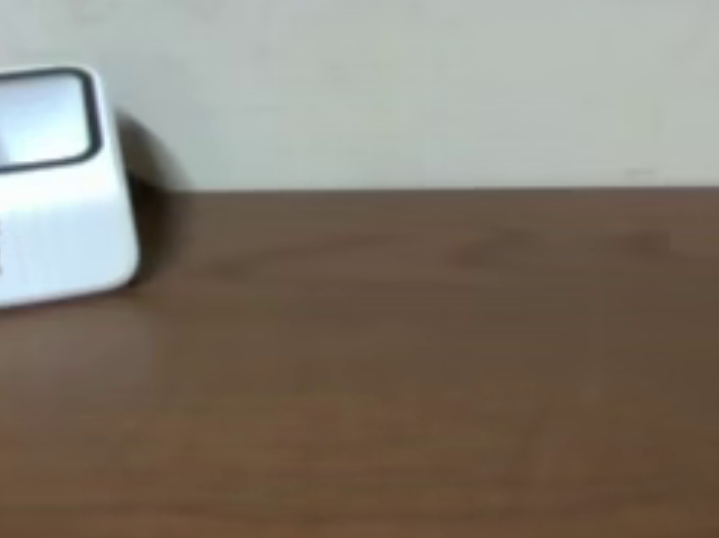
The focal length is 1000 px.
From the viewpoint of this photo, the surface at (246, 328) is 482 millimeters away.
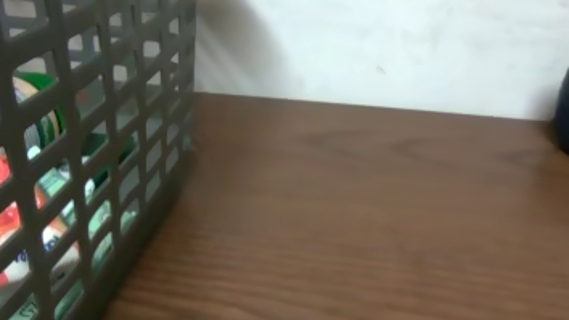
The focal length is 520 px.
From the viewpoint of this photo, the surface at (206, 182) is 456 millimeters away.
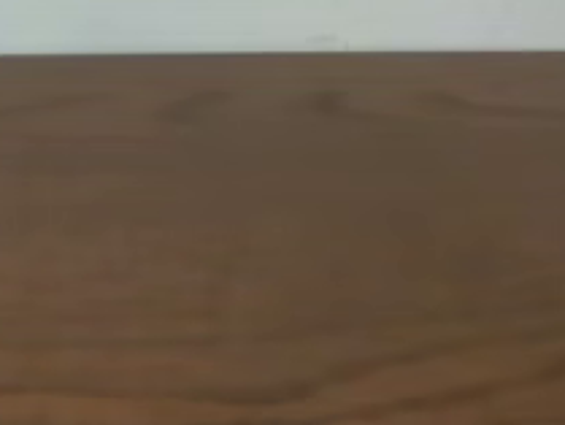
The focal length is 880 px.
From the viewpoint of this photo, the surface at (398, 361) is 356 millimeters away.
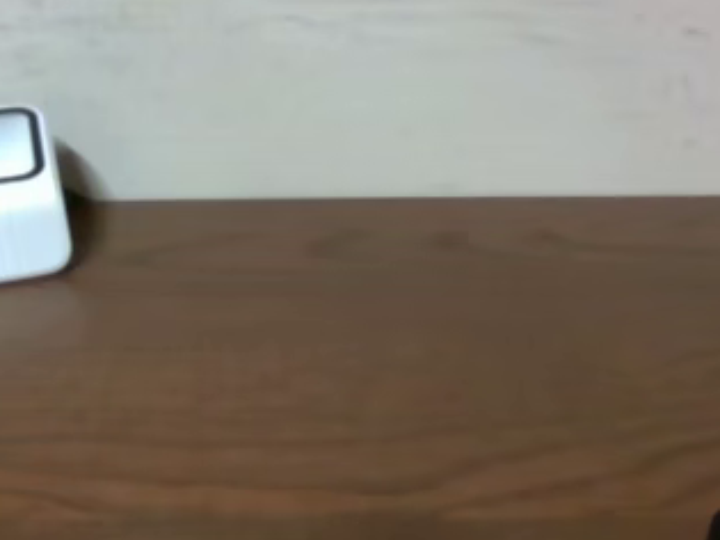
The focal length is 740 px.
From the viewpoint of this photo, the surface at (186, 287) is 485 millimeters away.
